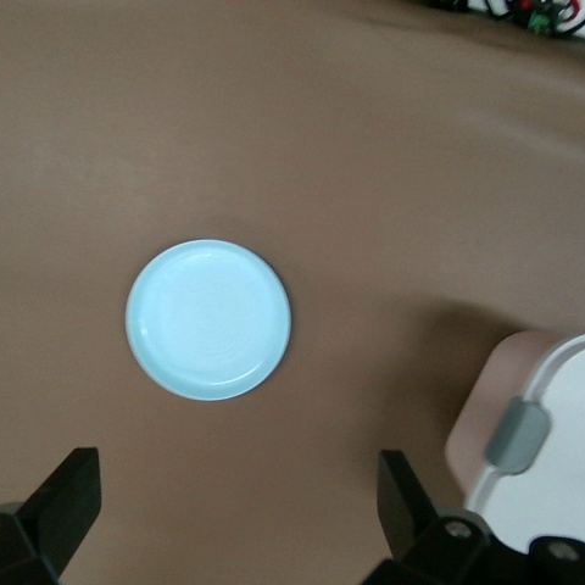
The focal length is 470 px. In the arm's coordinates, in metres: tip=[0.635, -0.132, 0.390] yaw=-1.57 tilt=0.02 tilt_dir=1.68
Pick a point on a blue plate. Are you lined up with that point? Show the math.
Blue plate: pixel (209, 316)
Where the gripper would land: (266, 321)
Error right in the picture ≈ -0.067 m
Error up in the picture ≈ 0.007 m
Picture right, in the arm's axes = (cos(yaw), sin(yaw)) = (cos(-1.57), sin(-1.57)) = (0.001, -1.000)
Picture up, in the arm's axes = (-sin(yaw), cos(yaw)) = (1.000, 0.001)
Move = error right * picture right + error up * picture up = -0.067 * (0.001, -1.000) + 0.007 * (1.000, 0.001) = (0.007, 0.067) m
New position = tip + move = (0.635, -0.132) + (0.007, 0.067) = (0.642, -0.065) m
Length of the move = sqrt(0.007^2 + 0.067^2) = 0.067 m
Lined up (within 0.02 m)? 0.067 >= 0.02, so no
